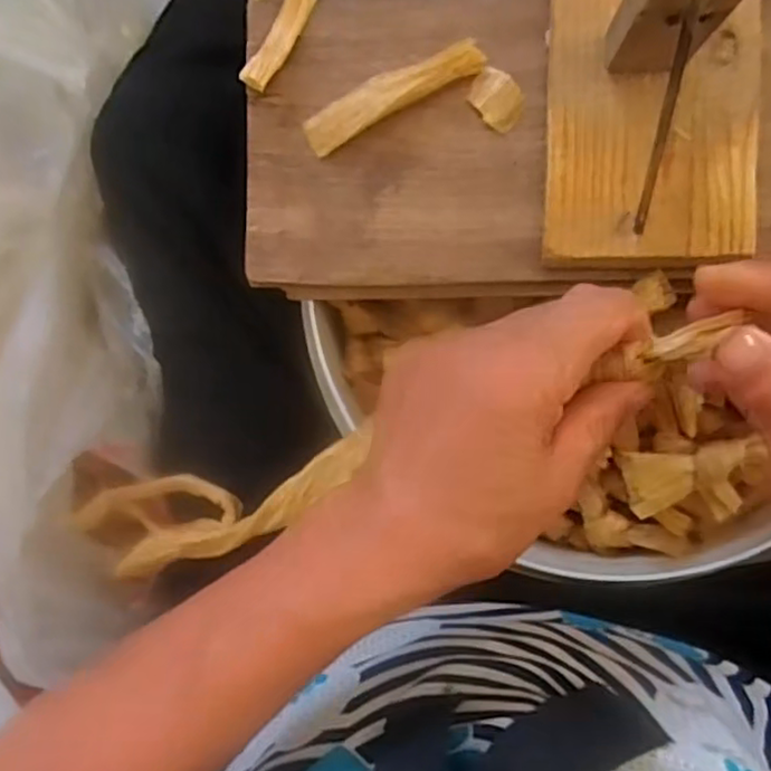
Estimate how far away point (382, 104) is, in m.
0.348
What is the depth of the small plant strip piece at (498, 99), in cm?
34.9
